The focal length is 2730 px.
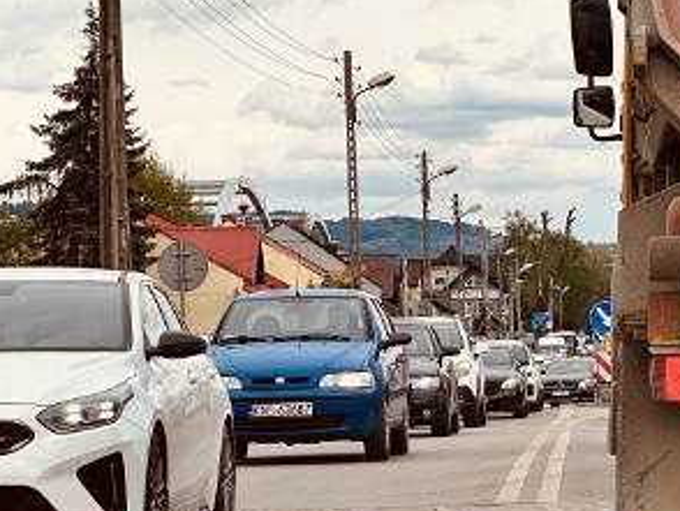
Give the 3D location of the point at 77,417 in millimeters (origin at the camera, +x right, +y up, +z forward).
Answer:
(-1253, -773, 12994)

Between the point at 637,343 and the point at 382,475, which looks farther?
the point at 382,475

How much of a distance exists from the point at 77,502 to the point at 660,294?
5857mm

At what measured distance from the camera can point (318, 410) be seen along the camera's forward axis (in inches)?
955

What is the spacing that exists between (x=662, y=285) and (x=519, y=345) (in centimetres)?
4713

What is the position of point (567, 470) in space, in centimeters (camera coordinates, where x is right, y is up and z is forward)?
(189, -178, 2271)

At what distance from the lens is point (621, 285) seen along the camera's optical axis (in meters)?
7.97

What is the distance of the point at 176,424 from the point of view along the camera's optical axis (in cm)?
1422

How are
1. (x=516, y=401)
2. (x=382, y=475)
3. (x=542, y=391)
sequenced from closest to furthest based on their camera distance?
1. (x=382, y=475)
2. (x=516, y=401)
3. (x=542, y=391)

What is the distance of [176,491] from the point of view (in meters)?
14.2

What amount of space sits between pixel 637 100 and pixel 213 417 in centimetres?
736

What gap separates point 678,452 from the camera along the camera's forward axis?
7.66m

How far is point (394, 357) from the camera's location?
84.9 feet

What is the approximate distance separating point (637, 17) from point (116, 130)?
25879 mm

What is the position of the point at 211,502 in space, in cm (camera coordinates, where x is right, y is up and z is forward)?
(-72, -139, 1531)

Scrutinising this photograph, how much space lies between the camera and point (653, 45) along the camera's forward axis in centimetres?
738

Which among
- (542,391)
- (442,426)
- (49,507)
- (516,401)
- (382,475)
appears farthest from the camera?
(542,391)

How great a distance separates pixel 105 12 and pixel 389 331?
8952 millimetres

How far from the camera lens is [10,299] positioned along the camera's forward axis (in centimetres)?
1452

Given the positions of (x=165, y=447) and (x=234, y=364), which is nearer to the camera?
(x=165, y=447)

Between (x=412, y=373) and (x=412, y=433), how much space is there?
124 inches

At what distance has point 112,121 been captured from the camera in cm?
3314

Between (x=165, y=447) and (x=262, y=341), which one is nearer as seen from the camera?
(x=165, y=447)
